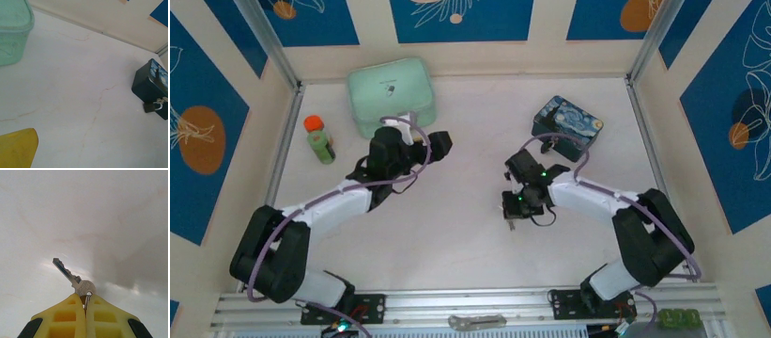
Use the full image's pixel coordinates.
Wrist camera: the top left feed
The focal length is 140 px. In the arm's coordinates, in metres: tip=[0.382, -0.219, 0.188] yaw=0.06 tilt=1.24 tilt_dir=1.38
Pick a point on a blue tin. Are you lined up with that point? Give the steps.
Blue tin: at (165, 85)
Going straight down, the gripper lands at: (39, 167)
Error right in the image ≈ 0.284 m
Error up in the image ≈ 0.230 m
Image right, in the arm's axes = (cos(yaw), sin(yaw)) = (cos(0.06), sin(0.06)) = (0.998, 0.060)
Image up, in the arm's axes = (-sin(yaw), cos(yaw)) = (-0.060, 0.998)
Move = error right × image right + error up × image up = 0.284 × (0.998, 0.060) + 0.230 × (-0.060, 0.998) = (0.270, 0.247) m
Target = tip + move = (0.382, -0.219) + (0.270, 0.247) = (0.652, 0.028) m
Distance to move = √(0.270² + 0.247²) = 0.366 m
Lined up (within 0.02 m)? 0.366 ≥ 0.02, so no
